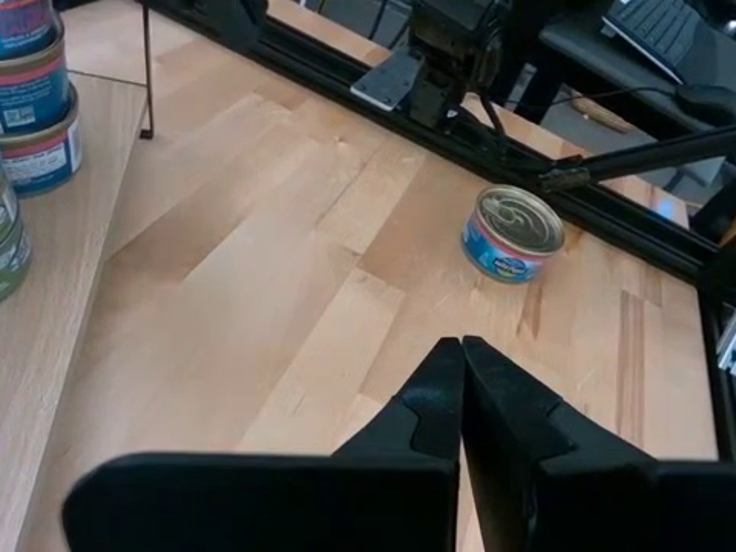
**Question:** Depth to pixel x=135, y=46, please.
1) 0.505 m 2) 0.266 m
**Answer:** 1

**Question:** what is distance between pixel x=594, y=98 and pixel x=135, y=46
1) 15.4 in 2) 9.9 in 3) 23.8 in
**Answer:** 3

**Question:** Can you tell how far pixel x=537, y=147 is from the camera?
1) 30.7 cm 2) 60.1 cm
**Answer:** 2

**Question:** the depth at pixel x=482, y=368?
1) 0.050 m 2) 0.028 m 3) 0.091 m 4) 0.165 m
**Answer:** 3

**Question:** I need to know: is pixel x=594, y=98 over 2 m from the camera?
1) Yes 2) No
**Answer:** 2

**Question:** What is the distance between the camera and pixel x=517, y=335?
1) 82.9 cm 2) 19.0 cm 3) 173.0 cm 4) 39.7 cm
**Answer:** 4

